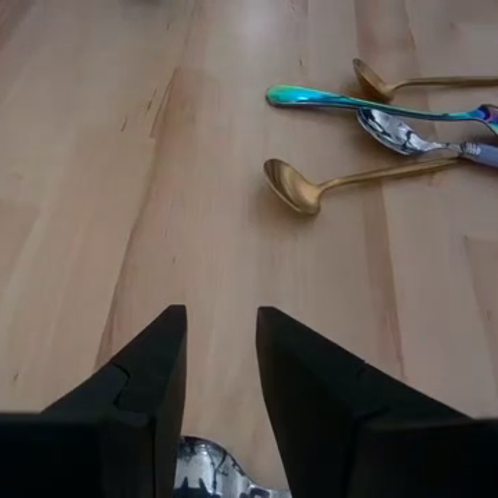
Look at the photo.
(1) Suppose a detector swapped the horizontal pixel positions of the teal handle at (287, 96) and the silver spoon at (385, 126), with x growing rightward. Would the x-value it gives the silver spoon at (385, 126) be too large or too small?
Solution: too small
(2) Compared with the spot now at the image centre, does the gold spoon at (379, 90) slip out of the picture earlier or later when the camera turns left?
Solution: earlier
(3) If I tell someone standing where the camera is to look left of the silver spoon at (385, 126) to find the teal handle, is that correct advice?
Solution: yes
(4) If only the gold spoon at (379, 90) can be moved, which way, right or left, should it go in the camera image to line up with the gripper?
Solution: left
